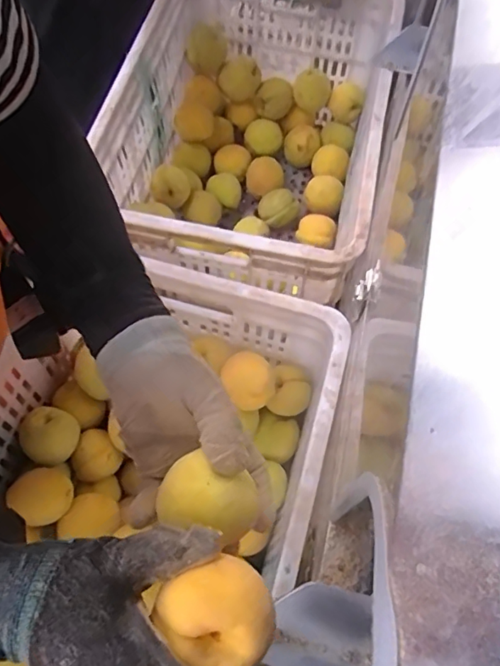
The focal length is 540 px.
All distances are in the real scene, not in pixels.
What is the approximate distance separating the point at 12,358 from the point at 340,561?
1.316 ft

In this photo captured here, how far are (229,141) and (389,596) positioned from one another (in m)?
0.888

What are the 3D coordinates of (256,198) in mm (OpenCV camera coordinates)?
(11, -235, 959)

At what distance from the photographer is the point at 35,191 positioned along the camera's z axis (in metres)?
0.376

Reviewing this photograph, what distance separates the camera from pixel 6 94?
34.5cm

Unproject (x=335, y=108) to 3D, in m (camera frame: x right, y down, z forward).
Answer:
(0.154, -0.401, 0.978)

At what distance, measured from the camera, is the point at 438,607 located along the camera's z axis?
7.75 inches

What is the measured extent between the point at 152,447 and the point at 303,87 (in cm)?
79.4

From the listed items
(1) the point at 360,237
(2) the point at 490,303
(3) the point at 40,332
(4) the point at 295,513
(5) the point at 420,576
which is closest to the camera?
(5) the point at 420,576

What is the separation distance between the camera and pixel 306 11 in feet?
2.825

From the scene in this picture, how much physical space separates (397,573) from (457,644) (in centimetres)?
3.3

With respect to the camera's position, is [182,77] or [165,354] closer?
[165,354]

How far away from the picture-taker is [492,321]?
9.66 inches

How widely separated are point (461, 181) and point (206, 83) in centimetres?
74.1

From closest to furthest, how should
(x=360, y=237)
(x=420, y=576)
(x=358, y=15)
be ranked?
1. (x=420, y=576)
2. (x=360, y=237)
3. (x=358, y=15)

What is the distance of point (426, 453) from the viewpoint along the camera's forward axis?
0.232 metres

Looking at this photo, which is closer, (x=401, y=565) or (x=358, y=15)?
(x=401, y=565)

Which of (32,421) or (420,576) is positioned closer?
(420,576)

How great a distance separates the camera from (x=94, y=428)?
665 mm

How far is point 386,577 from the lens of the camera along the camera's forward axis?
21.5cm

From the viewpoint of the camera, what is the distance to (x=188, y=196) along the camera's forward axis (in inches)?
33.89

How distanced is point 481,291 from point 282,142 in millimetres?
808

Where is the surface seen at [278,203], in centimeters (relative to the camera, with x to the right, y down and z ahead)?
(4.7, -21.5, 90.6)
